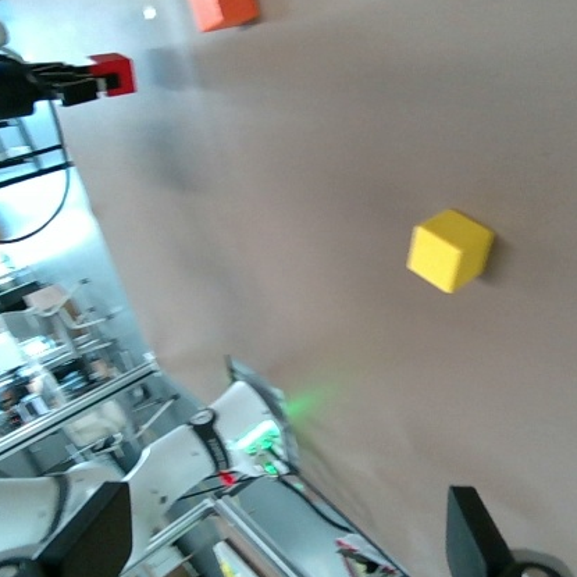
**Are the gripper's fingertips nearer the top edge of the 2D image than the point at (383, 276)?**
No.

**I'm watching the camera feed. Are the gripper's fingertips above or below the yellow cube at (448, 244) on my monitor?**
In the image, the gripper's fingertips are below the yellow cube at (448, 244).

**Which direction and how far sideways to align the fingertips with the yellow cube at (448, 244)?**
It's 11.4 centimeters right.

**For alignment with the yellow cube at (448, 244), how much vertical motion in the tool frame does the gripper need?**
Go 7.4 centimeters up.

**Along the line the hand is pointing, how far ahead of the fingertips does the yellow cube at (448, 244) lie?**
30.5 centimeters in the pointing direction.

